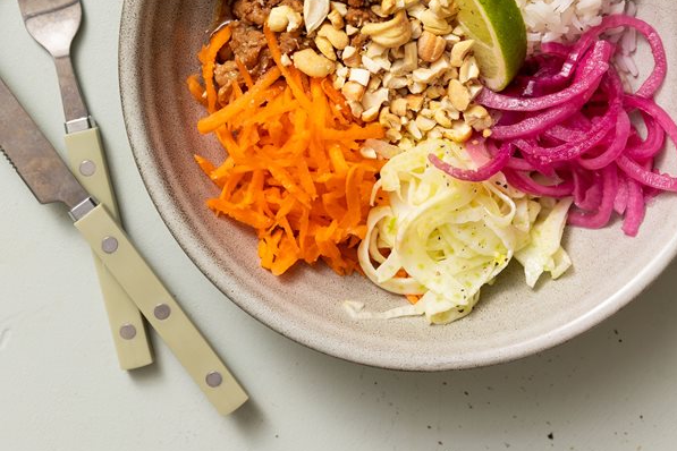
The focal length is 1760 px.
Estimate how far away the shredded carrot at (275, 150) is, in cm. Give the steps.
Opposite edges: (222, 26), (351, 272)
True span: about 10.7 cm
Apparent span = sqrt((351 - 222)^2 + (272 - 26)^2) = 278 px
Depth = focal length * true span / apparent span = 1760 * 10.7 / 278 = 67.7 cm
